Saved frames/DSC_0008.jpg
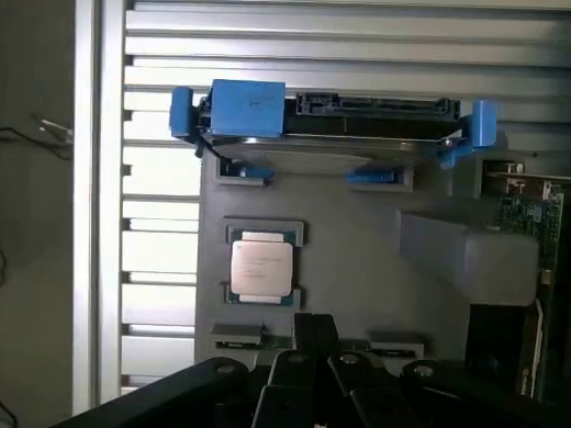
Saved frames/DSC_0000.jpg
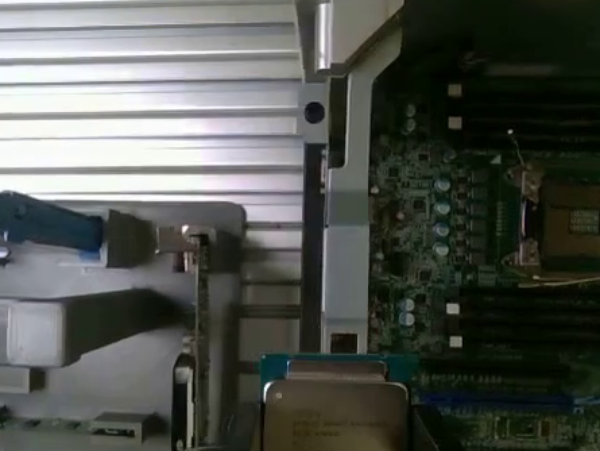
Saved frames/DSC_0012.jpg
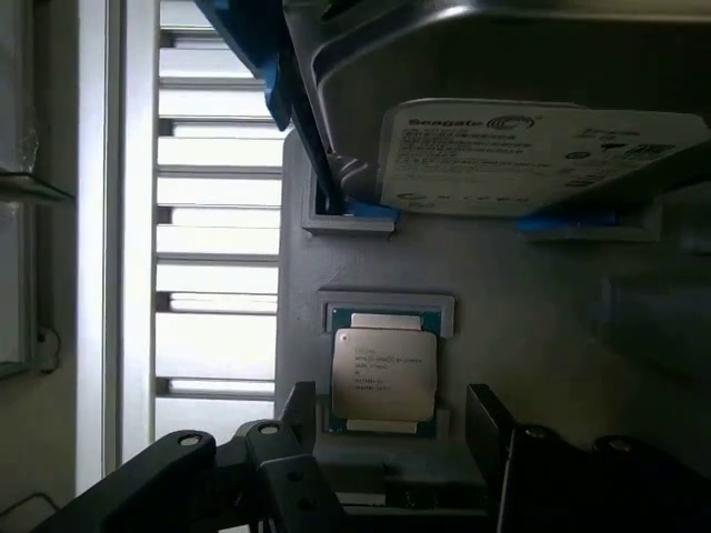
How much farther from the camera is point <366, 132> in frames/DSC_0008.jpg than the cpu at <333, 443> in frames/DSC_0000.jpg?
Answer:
0.024 m
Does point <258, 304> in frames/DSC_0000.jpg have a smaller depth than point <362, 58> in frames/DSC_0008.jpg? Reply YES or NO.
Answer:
NO
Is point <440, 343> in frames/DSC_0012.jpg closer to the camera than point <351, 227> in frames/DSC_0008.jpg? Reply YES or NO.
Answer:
YES
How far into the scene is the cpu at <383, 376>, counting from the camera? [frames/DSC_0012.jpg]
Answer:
0.179 m
